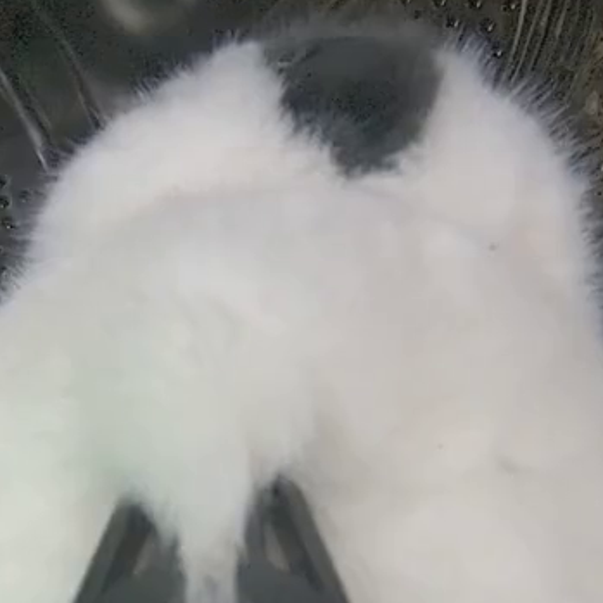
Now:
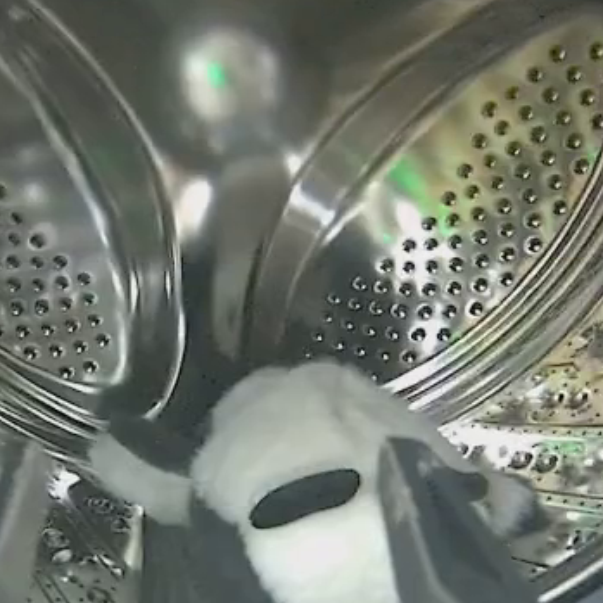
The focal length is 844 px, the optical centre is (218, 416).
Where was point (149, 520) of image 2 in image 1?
hidden
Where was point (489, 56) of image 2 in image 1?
out of view
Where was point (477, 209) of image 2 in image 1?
hidden
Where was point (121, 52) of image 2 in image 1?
out of view
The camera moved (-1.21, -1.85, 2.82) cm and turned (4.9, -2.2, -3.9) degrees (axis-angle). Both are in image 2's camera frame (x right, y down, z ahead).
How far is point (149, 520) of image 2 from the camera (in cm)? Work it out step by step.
In image 1: hidden, so can't triangulate
Estimated depth ≈ 48.7 cm
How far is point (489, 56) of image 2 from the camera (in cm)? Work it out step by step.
In image 1: out of view, so can't triangulate
Estimated depth ≈ 49.2 cm
